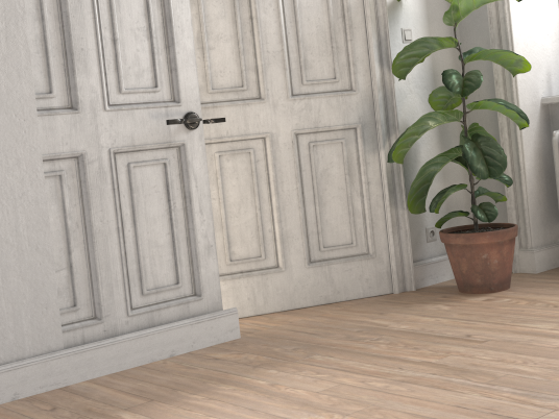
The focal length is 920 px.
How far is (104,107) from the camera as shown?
149 inches

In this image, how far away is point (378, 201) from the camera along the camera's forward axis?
4797 millimetres

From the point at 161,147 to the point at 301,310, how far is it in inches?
47.4

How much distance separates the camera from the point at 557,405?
2745mm

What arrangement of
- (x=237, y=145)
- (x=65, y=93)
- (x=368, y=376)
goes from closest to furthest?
(x=368, y=376)
(x=65, y=93)
(x=237, y=145)

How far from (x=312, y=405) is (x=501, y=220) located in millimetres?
2463

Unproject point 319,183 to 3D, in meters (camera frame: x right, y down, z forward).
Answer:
(0.21, -0.13, 4.72)

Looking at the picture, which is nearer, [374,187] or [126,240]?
[126,240]

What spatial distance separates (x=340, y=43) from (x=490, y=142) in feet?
3.02

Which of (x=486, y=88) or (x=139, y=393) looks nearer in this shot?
(x=139, y=393)

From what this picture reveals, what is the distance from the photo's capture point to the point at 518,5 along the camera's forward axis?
4.94 metres

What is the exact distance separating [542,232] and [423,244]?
668mm

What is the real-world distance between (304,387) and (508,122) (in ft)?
7.74

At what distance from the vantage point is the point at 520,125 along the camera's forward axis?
4554 mm

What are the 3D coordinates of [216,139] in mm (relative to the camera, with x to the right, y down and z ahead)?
(-310, -347, 4538)

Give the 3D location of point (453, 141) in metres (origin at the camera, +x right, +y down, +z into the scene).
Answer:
(0.97, -0.38, 5.14)

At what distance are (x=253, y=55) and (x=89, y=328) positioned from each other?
164cm

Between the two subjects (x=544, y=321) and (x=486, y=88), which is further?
(x=486, y=88)

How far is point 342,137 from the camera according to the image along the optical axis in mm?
4747

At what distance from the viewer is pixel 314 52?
469 cm

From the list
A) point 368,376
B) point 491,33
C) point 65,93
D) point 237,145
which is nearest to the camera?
point 368,376

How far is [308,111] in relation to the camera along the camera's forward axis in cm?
467

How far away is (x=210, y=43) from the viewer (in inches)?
179
